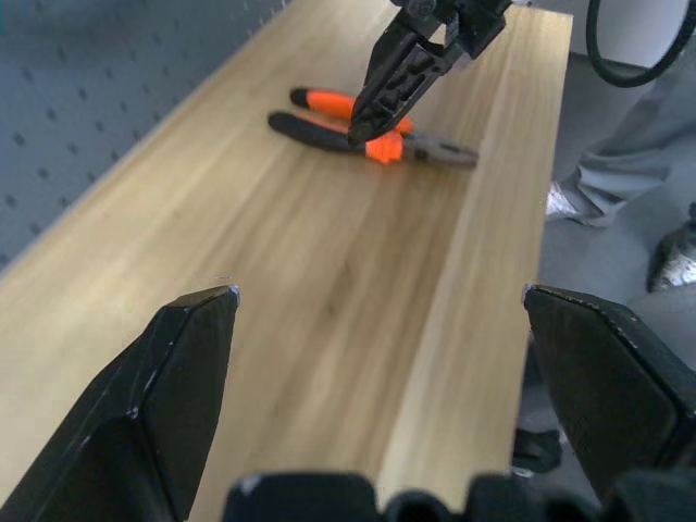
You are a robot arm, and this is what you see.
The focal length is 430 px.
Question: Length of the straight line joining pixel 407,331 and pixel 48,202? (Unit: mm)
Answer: 220 mm.

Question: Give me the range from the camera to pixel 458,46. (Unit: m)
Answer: 0.206 m.

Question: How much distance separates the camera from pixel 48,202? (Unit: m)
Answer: 0.248 m.

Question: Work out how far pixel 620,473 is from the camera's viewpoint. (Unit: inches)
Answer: 2.7 in.

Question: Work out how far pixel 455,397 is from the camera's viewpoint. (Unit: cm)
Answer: 20.6 cm.

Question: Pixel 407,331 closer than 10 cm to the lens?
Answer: Nope.

